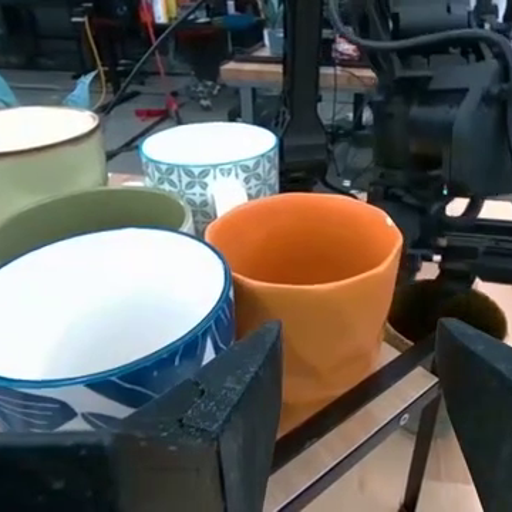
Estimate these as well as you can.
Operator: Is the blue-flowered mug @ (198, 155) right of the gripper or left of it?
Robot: left
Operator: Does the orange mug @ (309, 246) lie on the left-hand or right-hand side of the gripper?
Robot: left
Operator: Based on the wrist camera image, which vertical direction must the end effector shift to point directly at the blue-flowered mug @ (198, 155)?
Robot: up
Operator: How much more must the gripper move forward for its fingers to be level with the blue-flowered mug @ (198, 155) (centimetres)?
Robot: 17
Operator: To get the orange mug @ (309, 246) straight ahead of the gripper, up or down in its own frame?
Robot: down
